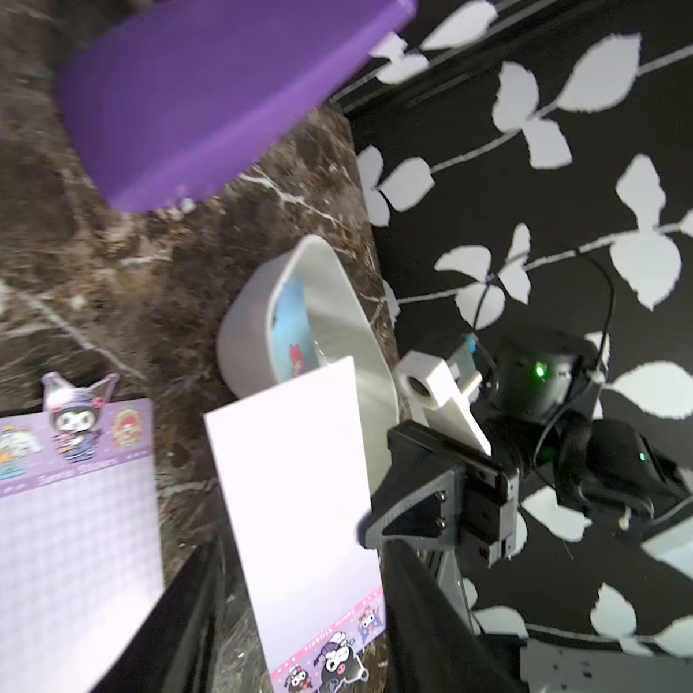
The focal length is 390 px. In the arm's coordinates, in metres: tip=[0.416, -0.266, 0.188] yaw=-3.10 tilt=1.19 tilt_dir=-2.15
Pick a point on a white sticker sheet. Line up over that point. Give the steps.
White sticker sheet: at (290, 503)
Where the gripper would land: (5, 531)
Error right in the picture ≈ 0.113 m
Error up in the picture ≈ 0.011 m
Picture right, in the arm's axes = (cos(yaw), sin(yaw)) = (cos(-3.10), sin(-3.10)) = (-0.999, -0.042)
Picture up, in the arm's axes = (-sin(yaw), cos(yaw)) = (0.042, -0.999)
Move = error right × picture right + error up × picture up = 0.113 × (-0.999, -0.042) + 0.011 × (0.042, -0.999) = (-0.112, -0.016) m
Goal = tip + move = (0.416, -0.266) + (-0.112, -0.016) = (0.304, -0.282) m
Length of the move = √((-0.112)² + (-0.016)²) = 0.113 m
Lined up already (within 0.02 m)? 0.113 ≥ 0.02, so no
